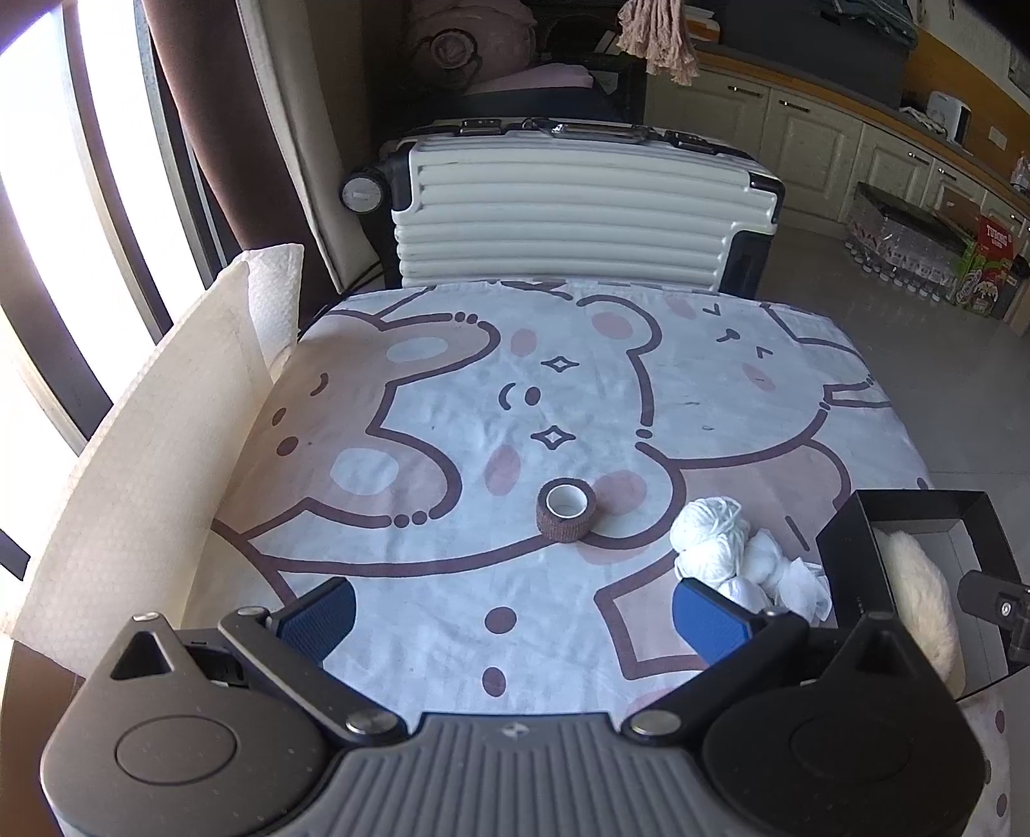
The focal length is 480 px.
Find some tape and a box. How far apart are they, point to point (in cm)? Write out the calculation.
Tape: pixel (566, 504), depth ~ 36.2 cm
Box: pixel (856, 564), depth ~ 28.5 cm
Difference across the image ~ 22.0 cm
Depth difference = 36.2 - 28.5 = 7.7 cm
Straight-line distance = sqrt(difference across the image**2 + depth difference**2) = sqrt(22.0**2 + 7.7**2) = 23.3 cm
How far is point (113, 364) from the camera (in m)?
0.35
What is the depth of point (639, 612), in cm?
31.9
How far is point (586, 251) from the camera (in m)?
0.55
